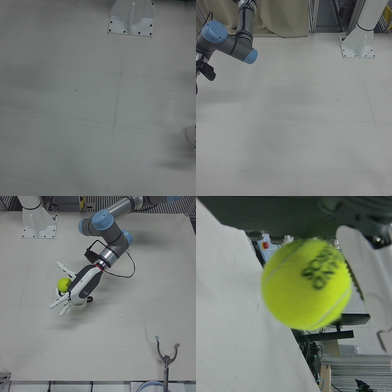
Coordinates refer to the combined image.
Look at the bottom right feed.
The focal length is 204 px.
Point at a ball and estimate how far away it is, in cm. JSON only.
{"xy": [307, 283], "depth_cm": 16.4}
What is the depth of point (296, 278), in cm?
16.6
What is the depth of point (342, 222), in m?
0.10
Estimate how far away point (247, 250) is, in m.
0.59
